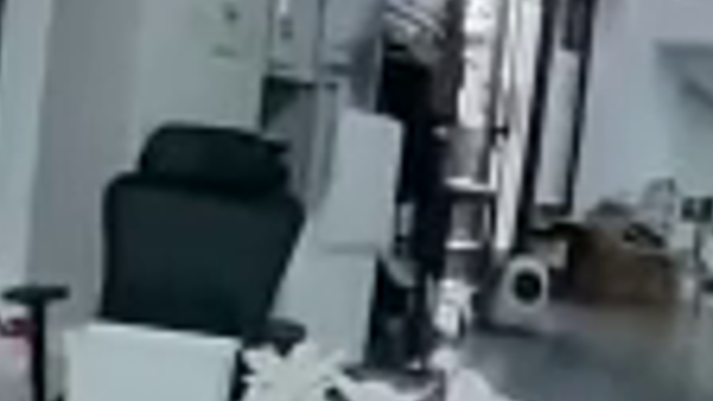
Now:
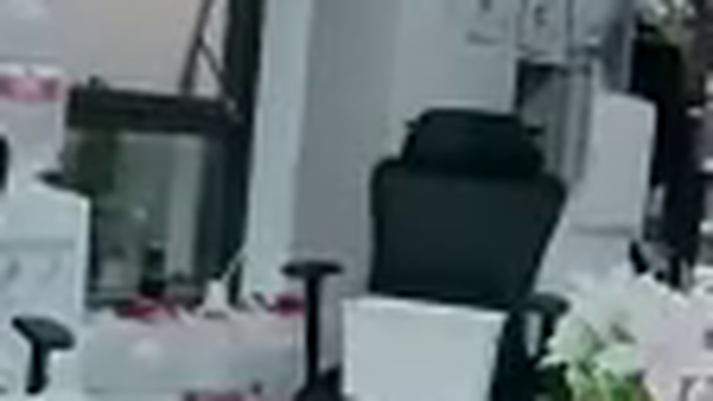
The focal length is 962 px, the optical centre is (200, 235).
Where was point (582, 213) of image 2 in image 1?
[325, 231]
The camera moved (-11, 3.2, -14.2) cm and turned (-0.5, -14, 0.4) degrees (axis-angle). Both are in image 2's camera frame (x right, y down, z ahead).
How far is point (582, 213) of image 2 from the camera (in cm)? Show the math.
Same point in image 1: (325, 231)
Lens distortion: too large to triangulate
Depth by eye ≈ 332.5 cm
